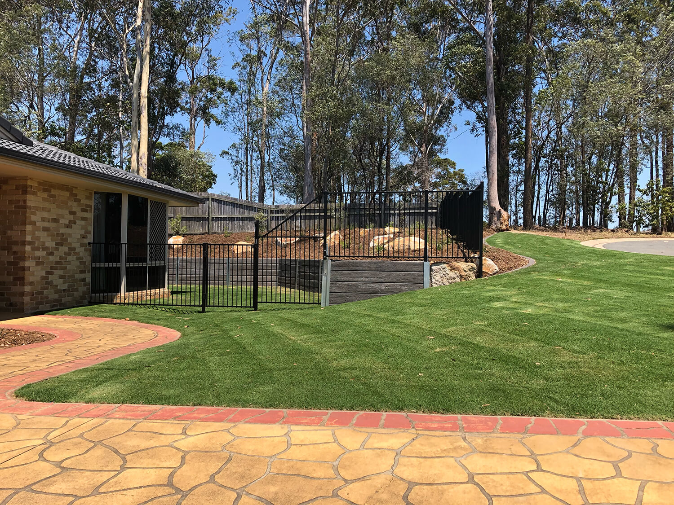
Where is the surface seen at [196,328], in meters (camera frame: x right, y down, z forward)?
(-2.45, 1.33, 6.84)

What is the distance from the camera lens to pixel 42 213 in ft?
27.0

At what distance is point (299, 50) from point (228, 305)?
2426cm

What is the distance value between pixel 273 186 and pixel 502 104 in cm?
1965

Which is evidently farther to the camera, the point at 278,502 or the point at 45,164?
the point at 45,164

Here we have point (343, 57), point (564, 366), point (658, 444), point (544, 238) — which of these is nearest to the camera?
point (658, 444)

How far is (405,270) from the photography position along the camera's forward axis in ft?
27.6

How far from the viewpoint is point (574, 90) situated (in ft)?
72.4

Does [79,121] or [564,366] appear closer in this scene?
[564,366]

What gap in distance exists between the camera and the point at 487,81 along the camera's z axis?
64.1ft

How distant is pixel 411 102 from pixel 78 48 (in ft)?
71.7

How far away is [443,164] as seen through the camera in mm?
41188

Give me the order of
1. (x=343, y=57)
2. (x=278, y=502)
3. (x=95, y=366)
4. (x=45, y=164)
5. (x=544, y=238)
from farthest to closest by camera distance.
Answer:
(x=343, y=57)
(x=544, y=238)
(x=45, y=164)
(x=95, y=366)
(x=278, y=502)

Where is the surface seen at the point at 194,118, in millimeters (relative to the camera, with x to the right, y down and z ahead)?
(-11287, -10663, 31125)

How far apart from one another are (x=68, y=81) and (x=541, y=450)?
31.5 meters

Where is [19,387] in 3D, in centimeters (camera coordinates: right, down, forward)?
(-311, 132, 385)

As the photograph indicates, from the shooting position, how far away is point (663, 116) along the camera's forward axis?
18906 millimetres

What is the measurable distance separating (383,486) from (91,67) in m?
32.6

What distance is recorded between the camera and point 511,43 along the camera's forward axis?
80.8 ft

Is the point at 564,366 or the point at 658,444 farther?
the point at 564,366

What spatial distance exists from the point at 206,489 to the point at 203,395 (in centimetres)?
148

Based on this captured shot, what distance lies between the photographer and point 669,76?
1888 cm

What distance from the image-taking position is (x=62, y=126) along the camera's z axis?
25.8 m
